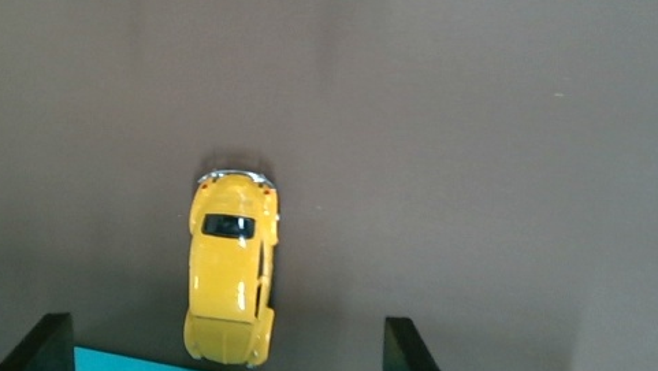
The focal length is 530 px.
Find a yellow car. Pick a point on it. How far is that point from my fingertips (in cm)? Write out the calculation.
Where the fingertips would meet: at (233, 329), depth: about 16.4 cm
Yellow car: at (233, 215), depth: about 26.5 cm
Forward = object depth - fingertip depth = 26.5 - 16.4 = 10.1 cm
Right of the fingertips: about -0.7 cm
Down from the fingertips: about -2.0 cm
Distance = sqrt(forward^2 + right^2 + down^2) = sqrt(10.1^2 + (-0.7)^2 + (-2.0)^2) = 10.3 cm
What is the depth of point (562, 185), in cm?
26.8
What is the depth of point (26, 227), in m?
0.307
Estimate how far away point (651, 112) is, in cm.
25.8
